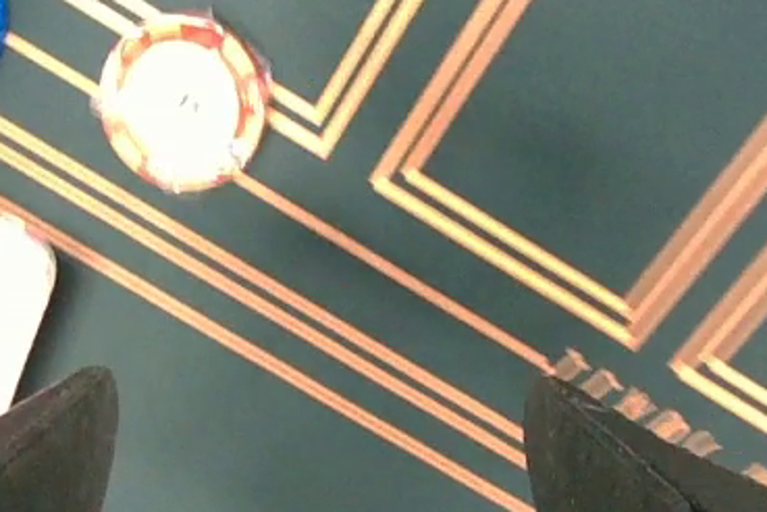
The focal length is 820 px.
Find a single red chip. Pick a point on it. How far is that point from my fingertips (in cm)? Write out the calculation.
Where the fingertips would meet: pixel (320, 387), depth ≈ 14.9 cm
Single red chip: pixel (183, 100), depth ≈ 19.2 cm
Forward = object depth - fingertip depth = 19.2 - 14.9 = 4.3 cm
Right of the fingertips ≈ -3.3 cm
Down from the fingertips ≈ -6.2 cm
Straight-line distance = √(forward² + right² + down²) = √(4.3² + (-3.3)² + (-6.2)²) = 8.2 cm
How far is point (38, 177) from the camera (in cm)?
20.9
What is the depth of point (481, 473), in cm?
22.7
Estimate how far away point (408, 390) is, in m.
0.220
